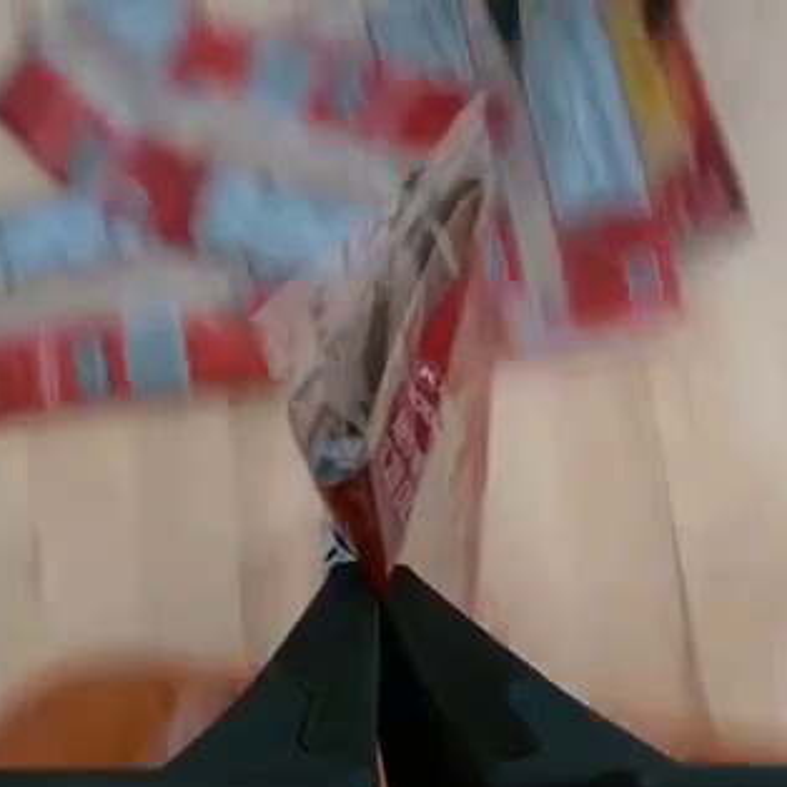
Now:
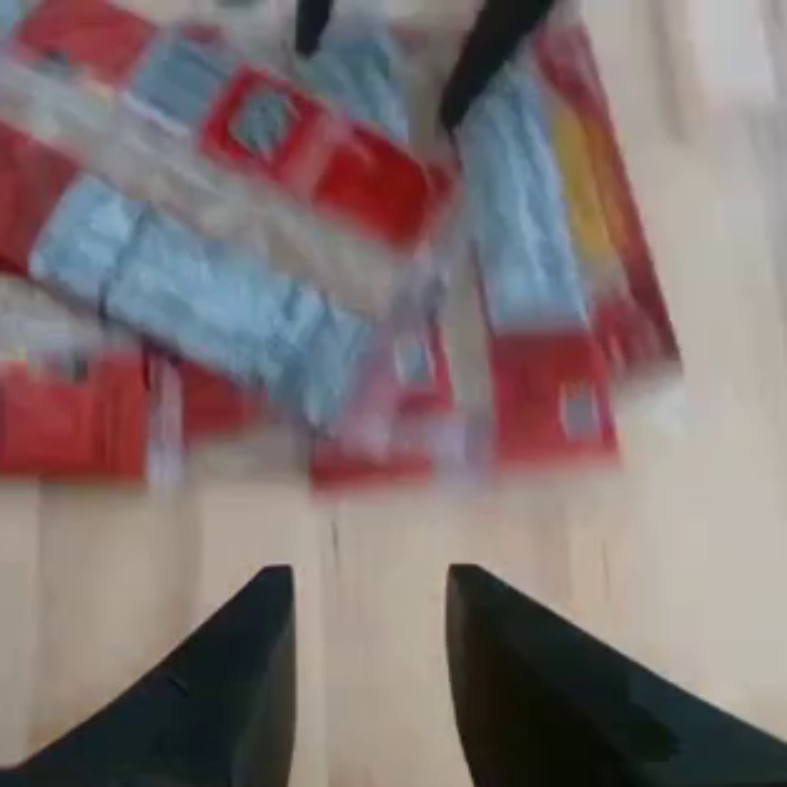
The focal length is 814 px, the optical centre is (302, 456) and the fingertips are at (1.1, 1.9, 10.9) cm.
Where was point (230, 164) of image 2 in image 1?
[323, 130]
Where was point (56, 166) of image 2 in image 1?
[201, 162]
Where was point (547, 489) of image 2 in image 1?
[630, 350]
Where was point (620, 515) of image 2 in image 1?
[698, 358]
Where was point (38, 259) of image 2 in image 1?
[198, 230]
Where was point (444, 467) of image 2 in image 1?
[530, 343]
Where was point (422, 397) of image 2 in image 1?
[498, 287]
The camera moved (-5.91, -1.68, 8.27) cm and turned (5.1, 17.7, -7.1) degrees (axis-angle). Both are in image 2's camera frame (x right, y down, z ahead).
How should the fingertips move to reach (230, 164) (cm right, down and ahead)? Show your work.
In image 1: (323, 130)
Lens distortion: small
With the camera's turn undone = (323, 130) rotated by (-5.1, -17.7, 7.1) degrees = (106, 192)
Disparity in x = 106 - 230 = -124 px
Pixels from centre = 106 - 302 = -196 px
Depth = (focal length * move right - pixels from centre * move ahead) / disparity = (814 * (-5.91) - (-196) * 8.27) / (-124) = (-4810.74 - (-1620.92)) / (-124) = -3189.82 / (-124) = 25.7 cm
Right of the camera = (x - centre x) * depth / focal length = (230 - 302) * 25.7 / 814 = -2.3 cm
Down from the camera = (y - centre y) * depth / focal length = (164 - 456) * 25.7 / 814 = -9.2 cm
From the fingertips = (right, down, depth) - fingertips = (-2.3, -9.2, 25.7) - (1.1, 1.9, 10.9) = (-3.4, -11.1, 14.8) cm
If I closed now, would that point be between the fingertips? no
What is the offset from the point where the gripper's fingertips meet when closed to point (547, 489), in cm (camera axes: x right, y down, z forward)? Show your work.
In image 1: (630, 350)
Lens distortion: small
With the camera's turn undone = (630, 350) rotated by (-5.1, -17.7, 7.1) degrees = (367, 452)
Disparity in x = 367 - 547 = -180 px
Pixels from centre = 367 - 302 = 65 px
Depth = (focal length * move right - pixels from centre * move ahead) / disparity = (814 * (-5.91) - 65 * 8.27) / (-180) = (-4810.74 - 537.55) / (-180) = -5348.29 / (-180) = 29.7 cm
Right of the camera = (x - centre x) * depth / focal length = (547 - 302) * 29.7 / 814 = 8.9 cm
Down from the camera = (y - centre y) * depth / focal length = (489 - 456) * 29.7 / 814 = 1.2 cm
From the fingertips = (right, down, depth) - fingertips = (8.9, 1.2, 29.7) - (1.1, 1.9, 10.9) = (7.8, -0.7, 18.8) cm
If I closed now, would that point be between the fingertips? no
